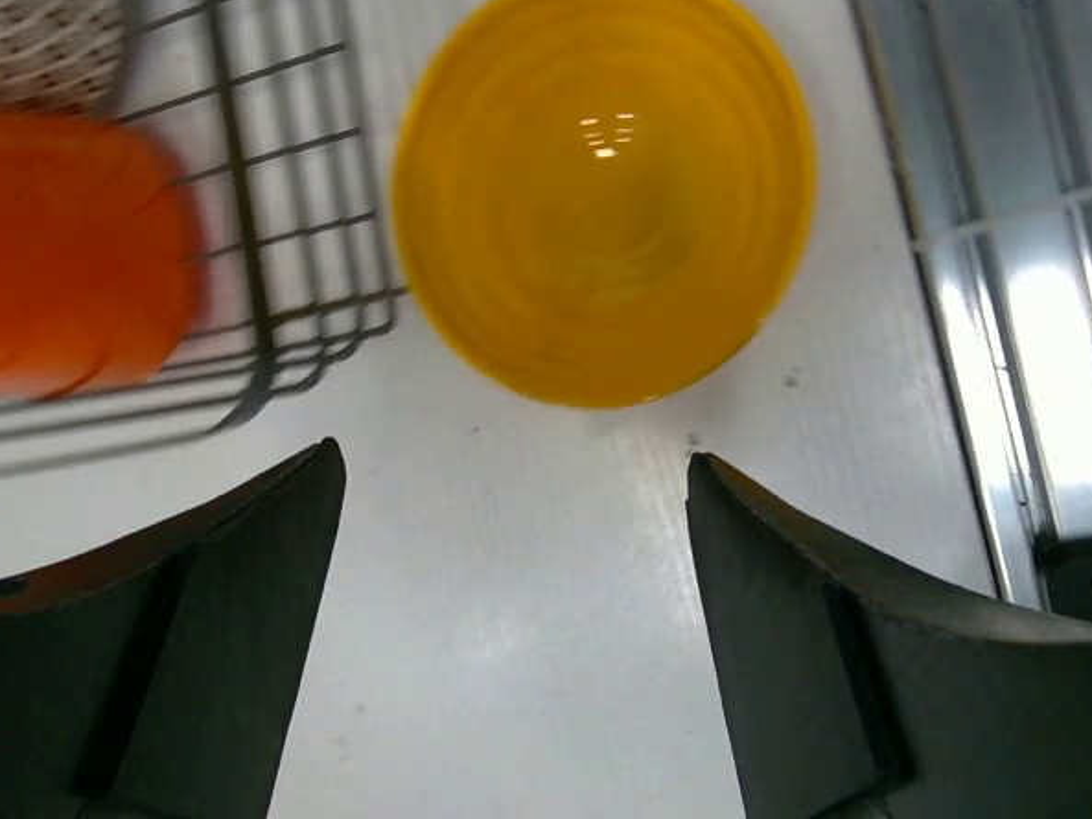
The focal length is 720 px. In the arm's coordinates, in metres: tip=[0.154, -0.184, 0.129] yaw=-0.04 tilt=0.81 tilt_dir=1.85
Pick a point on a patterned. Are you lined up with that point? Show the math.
Patterned: at (39, 10)
Going straight down, the gripper lands at: (603, 411)
Error right in the picture: about -0.202 m
Error up in the picture: about 0.134 m
Picture right, in the arm's axes = (cos(yaw), sin(yaw)) = (cos(-0.04), sin(-0.04)) = (0.999, -0.040)
Picture up, in the arm's axes = (-sin(yaw), cos(yaw)) = (0.040, 0.999)
Move = error right * picture right + error up * picture up = -0.202 * (0.999, -0.040) + 0.134 * (0.040, 0.999) = (-0.196, 0.142) m
New position = tip + move = (0.154, -0.184) + (-0.196, 0.142) = (-0.042, -0.042) m
Length of the move = sqrt((-0.196)^2 + 0.142^2) = 0.242 m
Lined up (within 0.02 m)? 0.242 >= 0.02, so no
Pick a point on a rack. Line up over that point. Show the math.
Rack: at (243, 72)
Going straight down, the gripper lands at: (603, 411)
Error right in the picture: about -0.161 m
Error up in the picture: about 0.124 m
Picture right, in the arm's axes = (cos(yaw), sin(yaw)) = (cos(-0.04), sin(-0.04)) = (0.999, -0.040)
Picture up, in the arm's axes = (-sin(yaw), cos(yaw)) = (0.040, 0.999)
Move = error right * picture right + error up * picture up = -0.161 * (0.999, -0.040) + 0.124 * (0.040, 0.999) = (-0.156, 0.130) m
New position = tip + move = (0.154, -0.184) + (-0.156, 0.130) = (-0.002, -0.054) m
Length of the move = sqrt((-0.156)^2 + 0.130^2) = 0.203 m
Lined up already (within 0.02 m)? 0.203 >= 0.02, so no
